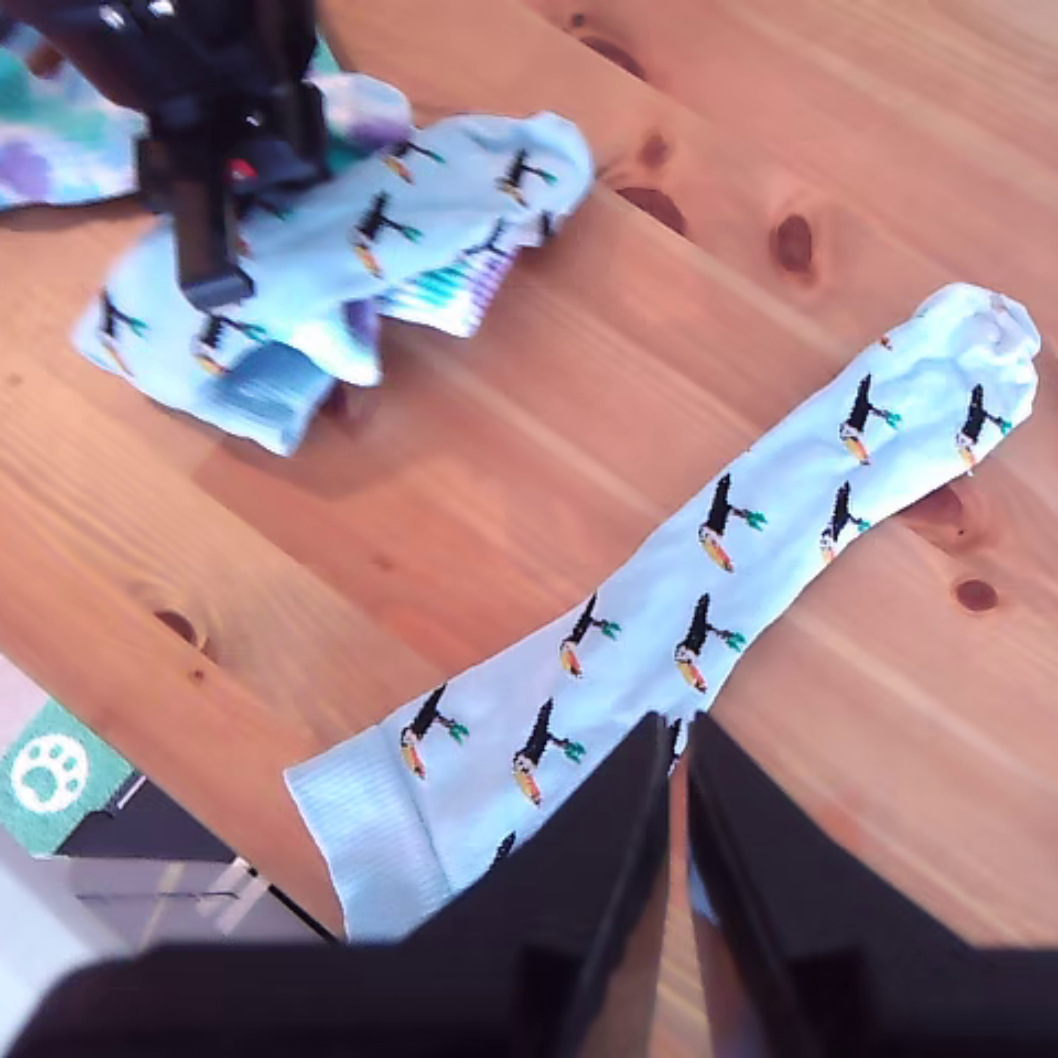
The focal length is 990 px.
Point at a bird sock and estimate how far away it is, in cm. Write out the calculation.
Pixel: (413, 805)
Edge pixels: (332, 871), (1035, 354)
Size in pixels = √((1035 - 332)² + (871 - 354)²) = 873 px
Real size ≈ 29.4 cm
Distance from the camera = focal length · real size / size in pixels = 990 · 29.4 / 873 = 33.3 cm
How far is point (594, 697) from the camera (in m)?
0.325
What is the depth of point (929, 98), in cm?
39.8
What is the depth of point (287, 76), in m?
0.298
